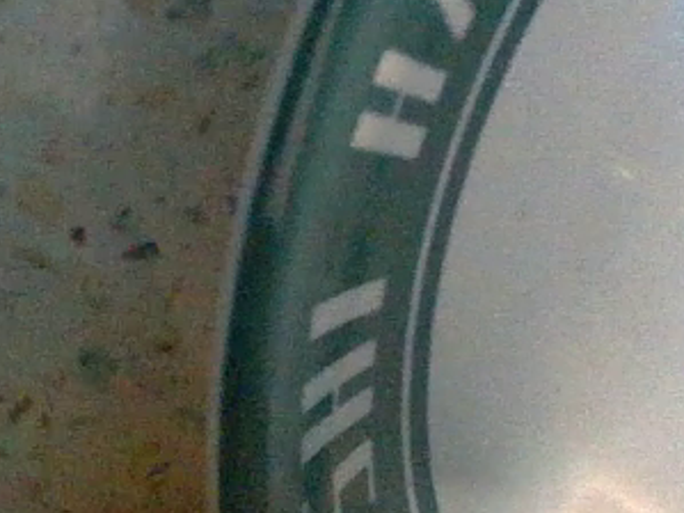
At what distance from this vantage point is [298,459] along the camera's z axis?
71 millimetres

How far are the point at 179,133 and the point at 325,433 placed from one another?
0.027 metres

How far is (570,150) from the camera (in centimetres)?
8.9

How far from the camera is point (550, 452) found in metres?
0.106

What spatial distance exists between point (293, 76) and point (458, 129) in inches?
0.79

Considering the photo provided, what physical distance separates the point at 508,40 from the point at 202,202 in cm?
3.0

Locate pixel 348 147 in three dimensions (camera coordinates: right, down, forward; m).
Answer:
(0.001, -0.008, 0.064)

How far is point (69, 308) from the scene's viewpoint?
0.074 m

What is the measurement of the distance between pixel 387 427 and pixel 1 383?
0.033m

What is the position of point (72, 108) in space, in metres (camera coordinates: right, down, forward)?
(-0.020, -0.011, 0.069)

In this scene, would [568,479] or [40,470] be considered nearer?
[40,470]

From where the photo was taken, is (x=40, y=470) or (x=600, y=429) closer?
(x=40, y=470)

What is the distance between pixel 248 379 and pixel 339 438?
0.046 feet

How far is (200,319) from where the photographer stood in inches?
3.15

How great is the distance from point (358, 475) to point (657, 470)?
0.058 meters

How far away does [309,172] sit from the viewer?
6.3 centimetres

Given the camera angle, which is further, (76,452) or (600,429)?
(600,429)

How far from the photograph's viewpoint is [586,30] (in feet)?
0.273

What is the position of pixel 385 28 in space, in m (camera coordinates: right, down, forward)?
(0.003, -0.016, 0.062)

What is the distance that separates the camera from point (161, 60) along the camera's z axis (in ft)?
0.232

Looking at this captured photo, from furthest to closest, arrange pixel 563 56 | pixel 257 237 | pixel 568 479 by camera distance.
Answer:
pixel 568 479, pixel 563 56, pixel 257 237

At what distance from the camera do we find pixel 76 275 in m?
0.074

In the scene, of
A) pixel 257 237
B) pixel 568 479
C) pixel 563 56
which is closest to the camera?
pixel 257 237
